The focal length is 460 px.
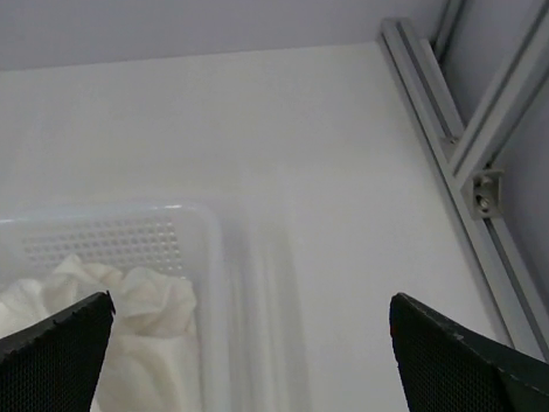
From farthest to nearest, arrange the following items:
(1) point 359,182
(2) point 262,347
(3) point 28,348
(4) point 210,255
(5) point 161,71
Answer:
(5) point 161,71
(1) point 359,182
(2) point 262,347
(4) point 210,255
(3) point 28,348

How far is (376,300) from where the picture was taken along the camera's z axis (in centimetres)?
50.7

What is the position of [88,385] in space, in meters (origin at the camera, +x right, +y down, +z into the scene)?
(-0.052, 0.051, 0.123)

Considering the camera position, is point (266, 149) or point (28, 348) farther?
point (266, 149)

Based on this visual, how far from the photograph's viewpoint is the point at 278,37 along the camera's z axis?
0.730 m

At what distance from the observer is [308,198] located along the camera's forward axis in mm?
584

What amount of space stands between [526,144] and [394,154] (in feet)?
0.530

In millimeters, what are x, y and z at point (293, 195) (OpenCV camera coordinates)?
(24, -13, 587)

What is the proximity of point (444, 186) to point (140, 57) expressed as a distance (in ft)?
1.630

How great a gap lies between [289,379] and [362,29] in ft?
1.786

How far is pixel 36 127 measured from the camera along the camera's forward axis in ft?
2.142

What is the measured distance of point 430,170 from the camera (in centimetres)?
60.9

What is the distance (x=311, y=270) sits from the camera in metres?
0.527

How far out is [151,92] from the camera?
691 millimetres

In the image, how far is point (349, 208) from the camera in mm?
576

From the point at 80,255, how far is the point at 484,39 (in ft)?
1.926

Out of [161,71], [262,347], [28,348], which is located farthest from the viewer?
[161,71]

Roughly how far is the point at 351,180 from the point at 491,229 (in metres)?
0.176

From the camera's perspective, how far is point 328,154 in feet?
2.049

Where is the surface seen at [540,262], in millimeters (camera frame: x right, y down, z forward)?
(289, 61, 501)

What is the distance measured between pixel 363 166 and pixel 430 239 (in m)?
0.131

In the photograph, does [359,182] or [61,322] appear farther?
[359,182]

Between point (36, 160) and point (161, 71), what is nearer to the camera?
point (36, 160)
